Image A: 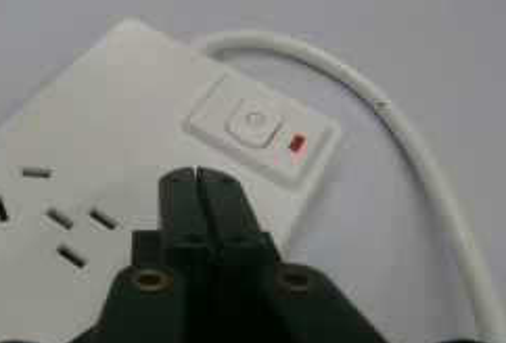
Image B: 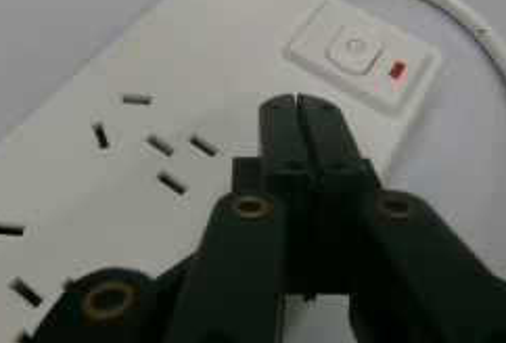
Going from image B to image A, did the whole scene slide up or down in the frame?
Down.
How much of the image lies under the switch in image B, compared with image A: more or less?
More.
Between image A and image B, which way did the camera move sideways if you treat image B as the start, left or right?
Right.
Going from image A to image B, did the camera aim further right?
No.
